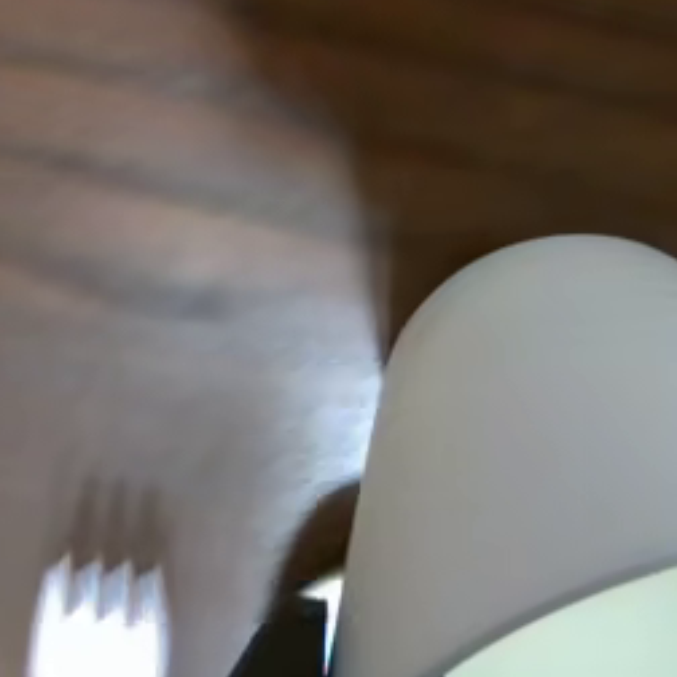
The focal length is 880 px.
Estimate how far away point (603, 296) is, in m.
0.11
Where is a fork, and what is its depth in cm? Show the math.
Location: (98, 627)
Edges: (31, 643), (164, 661)
Size in pixels = sqrt((164 - 31)^2 + (661 - 643)^2) = 134 px
Physical size: about 2.9 cm
Distance from the camera = focal length * physical size / size in pixels = 880 * 2.9 / 134 = 19.0 cm
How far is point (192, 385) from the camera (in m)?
0.15
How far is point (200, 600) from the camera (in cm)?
17.4
